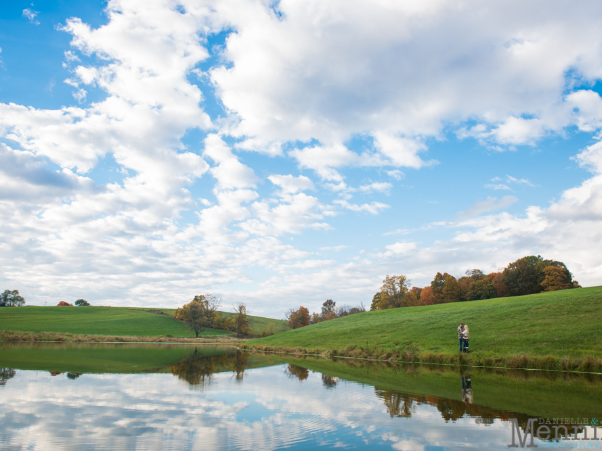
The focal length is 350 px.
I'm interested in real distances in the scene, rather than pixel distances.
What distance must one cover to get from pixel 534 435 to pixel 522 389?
591 cm

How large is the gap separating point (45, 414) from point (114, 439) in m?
2.82

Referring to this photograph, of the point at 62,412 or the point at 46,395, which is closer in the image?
the point at 62,412

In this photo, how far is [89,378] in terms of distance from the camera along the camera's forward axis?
13431 mm

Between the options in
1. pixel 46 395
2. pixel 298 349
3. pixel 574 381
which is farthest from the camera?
pixel 298 349

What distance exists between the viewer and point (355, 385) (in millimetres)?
12267

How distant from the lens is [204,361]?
24.5 metres

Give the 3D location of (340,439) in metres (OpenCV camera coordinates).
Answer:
(0.69, 3.78, 6.13)

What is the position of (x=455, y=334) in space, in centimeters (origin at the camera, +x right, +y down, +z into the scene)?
(1138, 807, 2567)

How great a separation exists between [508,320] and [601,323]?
6.90 metres

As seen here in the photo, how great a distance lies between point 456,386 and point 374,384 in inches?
108

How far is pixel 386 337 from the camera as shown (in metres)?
30.5

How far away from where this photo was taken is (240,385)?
1283cm

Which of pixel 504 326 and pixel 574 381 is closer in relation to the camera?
pixel 574 381

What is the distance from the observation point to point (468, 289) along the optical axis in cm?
7570

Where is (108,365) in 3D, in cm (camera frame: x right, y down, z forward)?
(-1048, 767, 1898)

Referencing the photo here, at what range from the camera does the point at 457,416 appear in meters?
7.59

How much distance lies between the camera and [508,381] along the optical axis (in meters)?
13.0

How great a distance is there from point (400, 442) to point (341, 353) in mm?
23654

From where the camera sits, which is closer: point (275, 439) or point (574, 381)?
point (275, 439)

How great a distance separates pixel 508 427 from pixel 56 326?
90.3 m

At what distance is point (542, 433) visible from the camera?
252 inches

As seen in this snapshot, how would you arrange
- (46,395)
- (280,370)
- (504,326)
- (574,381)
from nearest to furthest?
(46,395) < (574,381) < (280,370) < (504,326)
